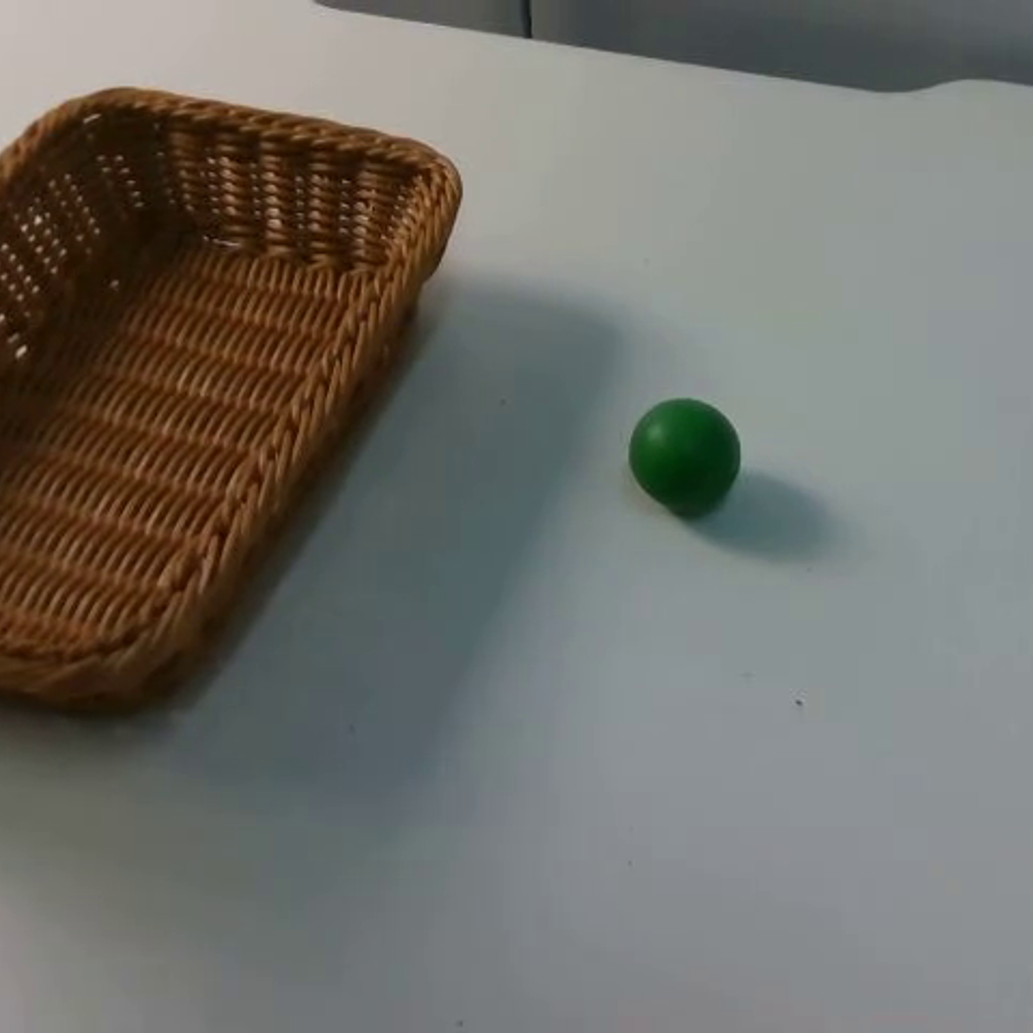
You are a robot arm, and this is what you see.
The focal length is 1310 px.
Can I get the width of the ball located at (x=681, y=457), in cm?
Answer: 4.3 cm
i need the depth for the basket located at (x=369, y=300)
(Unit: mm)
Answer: 515 mm
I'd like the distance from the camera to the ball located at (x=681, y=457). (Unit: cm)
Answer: 48.6 cm
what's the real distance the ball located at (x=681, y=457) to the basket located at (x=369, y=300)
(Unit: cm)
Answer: 14.0 cm
